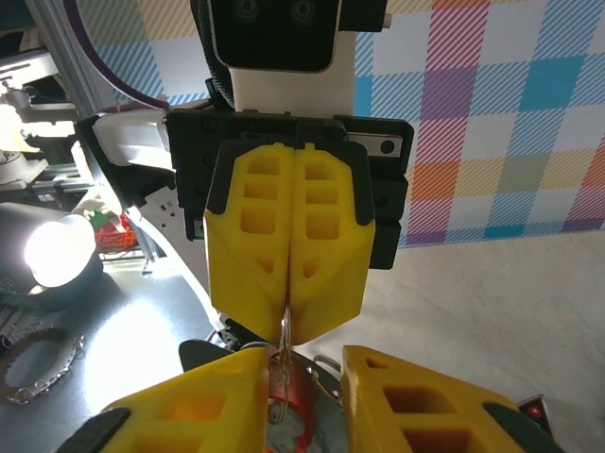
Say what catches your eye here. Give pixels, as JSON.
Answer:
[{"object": "keyring", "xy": [285, 330]}]

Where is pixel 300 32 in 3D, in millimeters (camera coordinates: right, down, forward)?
(1, -67, 126)

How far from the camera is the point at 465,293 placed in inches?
26.15

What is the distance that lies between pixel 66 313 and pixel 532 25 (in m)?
0.96

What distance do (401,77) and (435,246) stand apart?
1.131ft

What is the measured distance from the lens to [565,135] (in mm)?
692

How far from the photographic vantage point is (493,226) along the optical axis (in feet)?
2.71

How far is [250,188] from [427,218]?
2.456 feet

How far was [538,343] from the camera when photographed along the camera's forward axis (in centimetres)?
57.1

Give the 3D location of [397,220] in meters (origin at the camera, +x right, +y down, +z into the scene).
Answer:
(0.045, -0.003, 0.168)

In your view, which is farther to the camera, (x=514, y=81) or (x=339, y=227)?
(x=514, y=81)

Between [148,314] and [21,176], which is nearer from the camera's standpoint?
[148,314]

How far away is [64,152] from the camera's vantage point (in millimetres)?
1184

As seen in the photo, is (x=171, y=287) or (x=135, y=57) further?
(x=171, y=287)

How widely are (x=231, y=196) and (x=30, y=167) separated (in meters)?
1.33

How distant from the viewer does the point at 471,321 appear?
24.25 inches

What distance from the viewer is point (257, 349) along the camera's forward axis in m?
0.09

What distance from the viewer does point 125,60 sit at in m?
0.59
